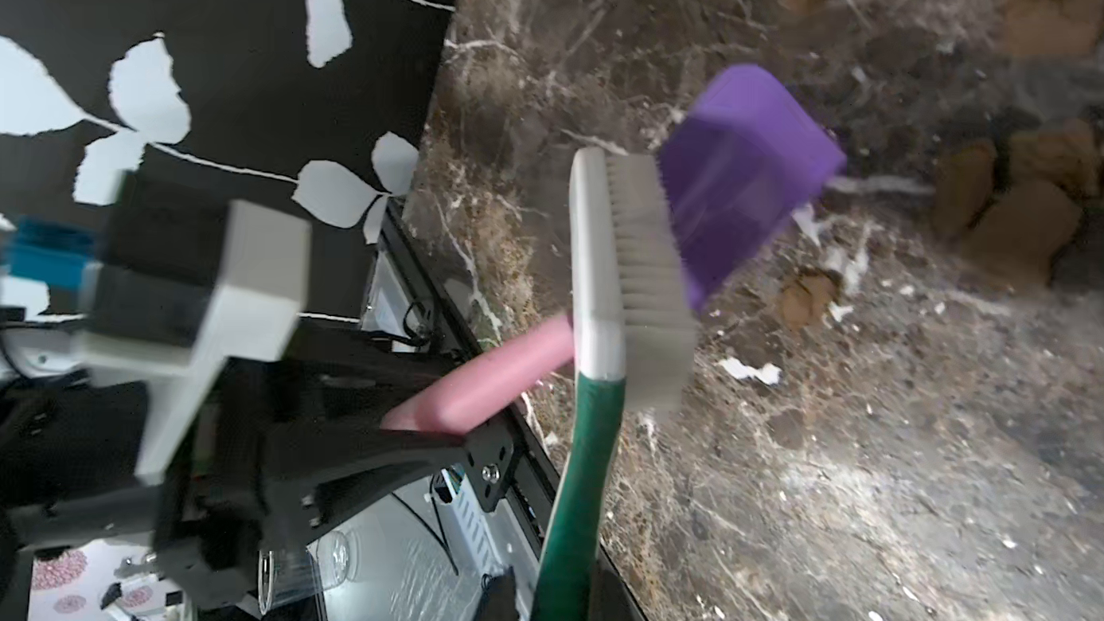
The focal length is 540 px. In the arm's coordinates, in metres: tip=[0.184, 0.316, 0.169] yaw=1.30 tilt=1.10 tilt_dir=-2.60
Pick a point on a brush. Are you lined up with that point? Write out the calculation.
Brush: at (579, 451)
Going straight down, the gripper lands at: (924, 506)
Gap right in the image: about -0.003 m
Gap up in the image: about 0.022 m
Image right, in the arm's axes = (cos(yaw), sin(yaw)) = (cos(1.30), sin(1.30)) = (0.267, 0.964)
Image up, in the arm's axes = (-sin(yaw), cos(yaw)) = (-0.964, 0.267)
Move = gap right * image right + gap up * image up = -0.003 * (0.267, 0.964) + 0.022 * (-0.964, 0.267) = (-0.022, 0.003) m
Goal = tip + move = (0.184, 0.316) + (-0.022, 0.003) = (0.162, 0.319) m
Distance to move = sqrt((-0.022)^2 + 0.003^2) = 0.022 m
Lined up (within 0.02 m)? 0.022 >= 0.02, so no
